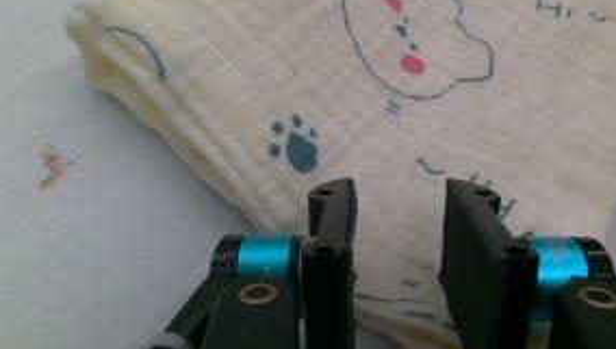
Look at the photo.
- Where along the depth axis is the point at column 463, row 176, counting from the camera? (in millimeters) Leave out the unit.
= 117
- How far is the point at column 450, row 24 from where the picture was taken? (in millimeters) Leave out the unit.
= 158
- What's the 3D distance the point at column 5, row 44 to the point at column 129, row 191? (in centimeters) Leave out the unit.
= 6.3
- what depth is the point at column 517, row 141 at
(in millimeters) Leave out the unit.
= 130
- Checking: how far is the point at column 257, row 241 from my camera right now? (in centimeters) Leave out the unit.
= 8.3
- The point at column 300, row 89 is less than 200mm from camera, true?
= Yep.
